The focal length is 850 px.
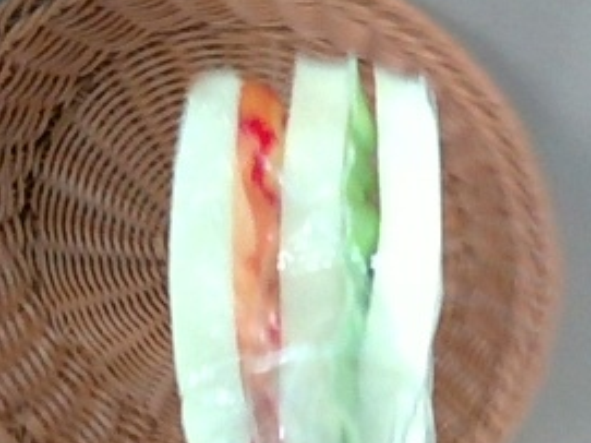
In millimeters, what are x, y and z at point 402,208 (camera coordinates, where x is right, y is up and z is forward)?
(18, 2, 142)

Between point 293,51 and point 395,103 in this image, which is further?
point 293,51

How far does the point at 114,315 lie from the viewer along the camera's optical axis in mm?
420

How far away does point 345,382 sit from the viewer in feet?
0.437

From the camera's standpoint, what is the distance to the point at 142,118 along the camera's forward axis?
15.49 inches

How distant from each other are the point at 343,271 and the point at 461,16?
0.859ft

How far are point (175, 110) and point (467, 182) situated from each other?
0.439ft

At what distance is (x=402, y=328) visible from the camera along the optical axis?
135mm

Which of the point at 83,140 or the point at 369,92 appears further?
the point at 83,140

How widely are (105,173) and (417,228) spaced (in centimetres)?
28.4

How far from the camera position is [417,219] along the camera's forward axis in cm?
14.1

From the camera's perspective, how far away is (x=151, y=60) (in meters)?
0.384

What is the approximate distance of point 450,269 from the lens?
39.3cm

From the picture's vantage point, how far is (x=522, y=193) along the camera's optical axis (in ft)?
1.132

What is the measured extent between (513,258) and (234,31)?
15.6 cm

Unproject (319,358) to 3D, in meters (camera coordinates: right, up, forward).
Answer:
(0.004, -0.022, 0.134)

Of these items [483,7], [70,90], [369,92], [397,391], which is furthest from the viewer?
[70,90]

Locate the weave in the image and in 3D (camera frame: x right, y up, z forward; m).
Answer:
(49,254), at (-0.112, -0.015, 0.413)
